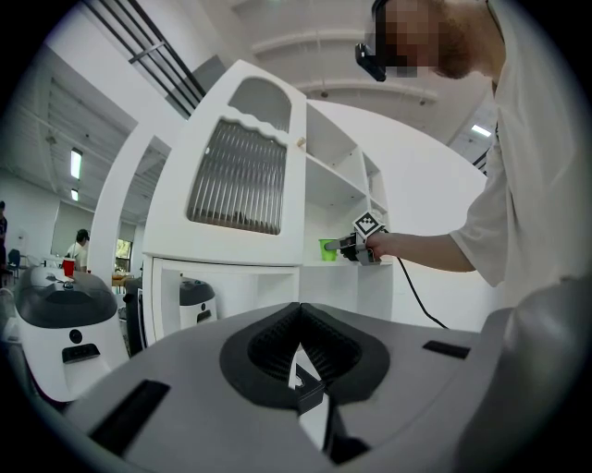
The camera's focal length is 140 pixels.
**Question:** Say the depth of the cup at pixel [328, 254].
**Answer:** 0.468 metres.

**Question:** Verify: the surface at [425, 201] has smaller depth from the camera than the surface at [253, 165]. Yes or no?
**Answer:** No.

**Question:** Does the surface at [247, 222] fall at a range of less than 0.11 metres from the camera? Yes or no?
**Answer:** No.

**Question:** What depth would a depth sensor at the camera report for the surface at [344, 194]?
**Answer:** 0.622 metres.

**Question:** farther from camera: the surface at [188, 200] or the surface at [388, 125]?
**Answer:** The surface at [388, 125].

